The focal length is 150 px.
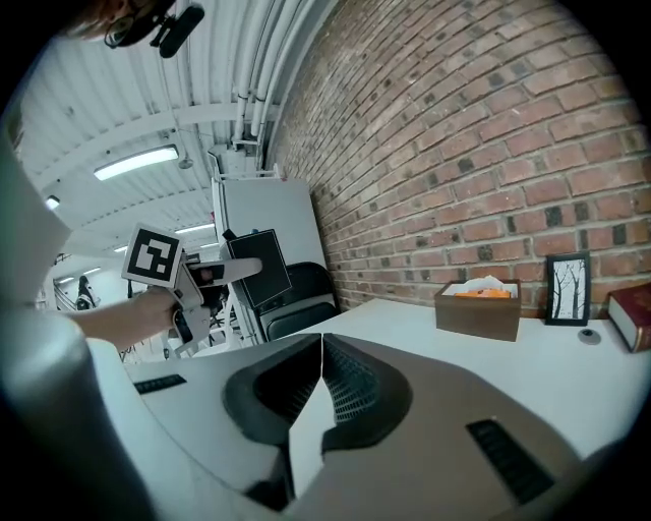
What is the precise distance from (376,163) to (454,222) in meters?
0.366

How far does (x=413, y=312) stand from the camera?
1.545ft

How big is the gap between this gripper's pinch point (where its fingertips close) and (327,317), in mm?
773

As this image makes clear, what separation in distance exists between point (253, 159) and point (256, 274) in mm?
2477

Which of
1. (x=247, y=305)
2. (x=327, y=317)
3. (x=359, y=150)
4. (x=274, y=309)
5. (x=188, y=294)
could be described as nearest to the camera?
(x=188, y=294)

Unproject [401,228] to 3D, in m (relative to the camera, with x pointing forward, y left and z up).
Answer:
(0.524, -0.283, 0.110)

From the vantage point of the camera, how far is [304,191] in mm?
918

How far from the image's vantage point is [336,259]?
0.974m

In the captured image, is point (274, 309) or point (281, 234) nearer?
point (274, 309)

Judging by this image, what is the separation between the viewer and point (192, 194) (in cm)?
267.1

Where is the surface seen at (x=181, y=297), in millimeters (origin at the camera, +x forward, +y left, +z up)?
(143, 170, -47)

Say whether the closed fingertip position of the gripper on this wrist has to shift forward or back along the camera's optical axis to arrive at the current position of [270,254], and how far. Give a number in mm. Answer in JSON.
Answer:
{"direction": "forward", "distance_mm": 149}

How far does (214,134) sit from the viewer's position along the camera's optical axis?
1.551 m

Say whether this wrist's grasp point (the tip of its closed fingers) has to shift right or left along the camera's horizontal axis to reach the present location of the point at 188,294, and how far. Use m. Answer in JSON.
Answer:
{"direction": "left", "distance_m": 0.157}

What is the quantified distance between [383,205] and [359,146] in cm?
29.8

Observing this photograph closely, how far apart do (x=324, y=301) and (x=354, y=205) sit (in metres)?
0.551

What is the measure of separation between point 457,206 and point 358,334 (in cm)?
47.6

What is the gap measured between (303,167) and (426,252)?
1055 mm

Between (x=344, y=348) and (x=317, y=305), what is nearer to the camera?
(x=344, y=348)

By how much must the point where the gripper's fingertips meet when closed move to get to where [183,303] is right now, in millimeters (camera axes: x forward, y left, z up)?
(38, 162, -2)

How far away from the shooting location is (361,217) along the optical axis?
69.5 centimetres

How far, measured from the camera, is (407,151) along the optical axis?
1.367 ft

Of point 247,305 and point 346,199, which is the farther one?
point 346,199

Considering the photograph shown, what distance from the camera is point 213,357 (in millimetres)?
61

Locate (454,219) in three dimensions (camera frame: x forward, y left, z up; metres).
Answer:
(0.355, -0.371, 0.111)

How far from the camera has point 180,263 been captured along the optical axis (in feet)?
0.476

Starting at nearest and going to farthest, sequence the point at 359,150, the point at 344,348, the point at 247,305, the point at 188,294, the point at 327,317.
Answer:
the point at 344,348 → the point at 188,294 → the point at 247,305 → the point at 359,150 → the point at 327,317
